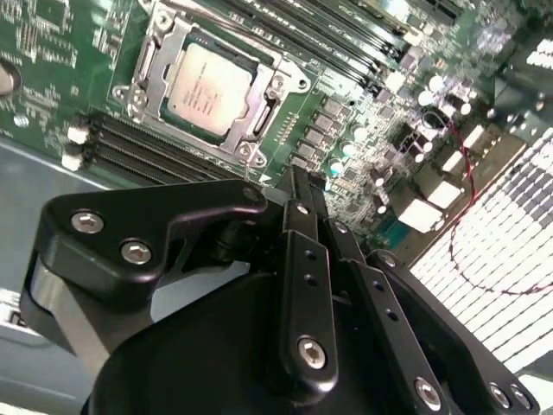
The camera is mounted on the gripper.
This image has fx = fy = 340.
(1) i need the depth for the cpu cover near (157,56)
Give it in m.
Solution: 0.188
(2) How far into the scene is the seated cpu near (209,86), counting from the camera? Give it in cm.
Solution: 19.4
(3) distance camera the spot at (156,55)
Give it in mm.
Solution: 188
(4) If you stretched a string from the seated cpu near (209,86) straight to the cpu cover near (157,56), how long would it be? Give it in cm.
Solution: 3.2
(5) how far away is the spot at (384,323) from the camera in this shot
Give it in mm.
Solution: 79
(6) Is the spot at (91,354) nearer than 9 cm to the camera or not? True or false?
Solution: true
